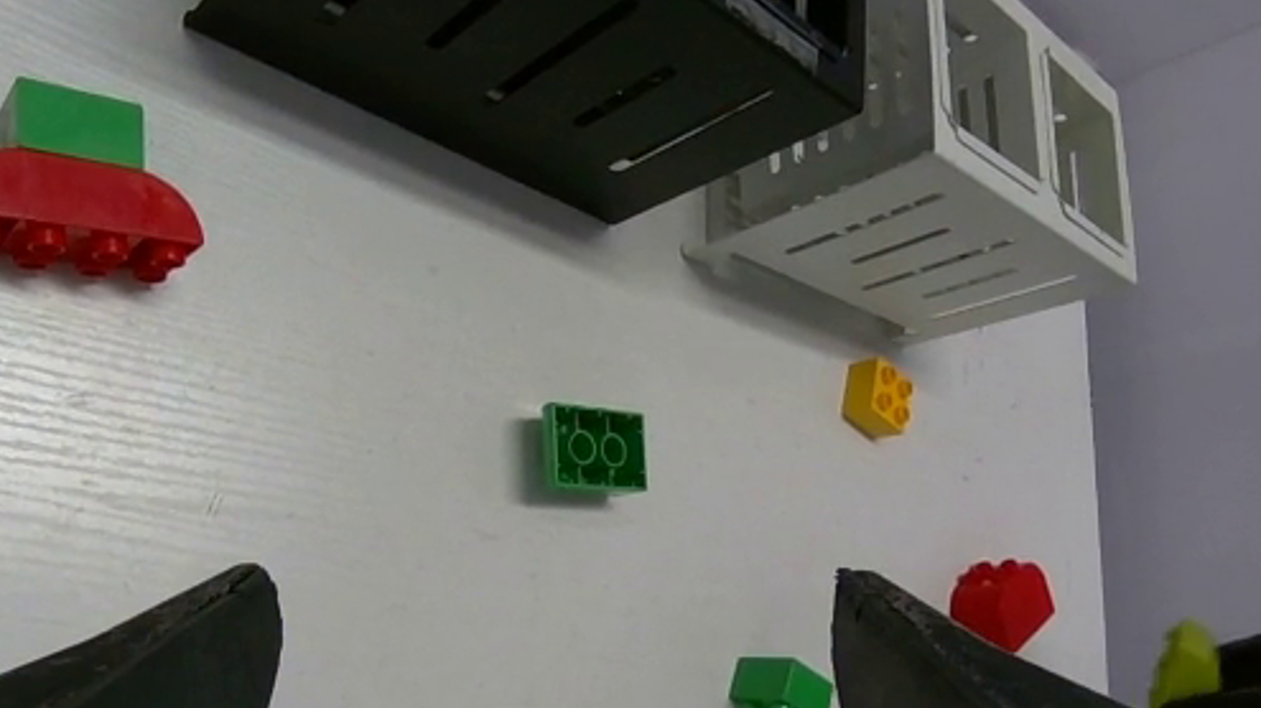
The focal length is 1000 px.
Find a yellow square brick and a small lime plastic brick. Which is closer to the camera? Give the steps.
Yellow square brick: pixel (875, 390), depth ≈ 52.6 cm
Small lime plastic brick: pixel (592, 444), depth ≈ 38.6 cm
Compare the depths: 38.6 < 52.6
Answer: small lime plastic brick
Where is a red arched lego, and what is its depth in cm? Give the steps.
Position in the image: (36, 207)
Opposite edges: (65, 257), (77, 159)
Apparent span = √((77 − 65)² + (257 − 159)²) = 99 px
Physical span ≈ 2.6 cm
Depth = focal length × physical span ÷ apparent span = 1000 × 2.6 ÷ 99 = 26.3 cm
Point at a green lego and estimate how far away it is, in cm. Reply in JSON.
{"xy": [778, 691], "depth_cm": 43.2}
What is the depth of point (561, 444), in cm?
37.9
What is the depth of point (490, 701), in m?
0.365
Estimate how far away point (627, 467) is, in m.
0.401
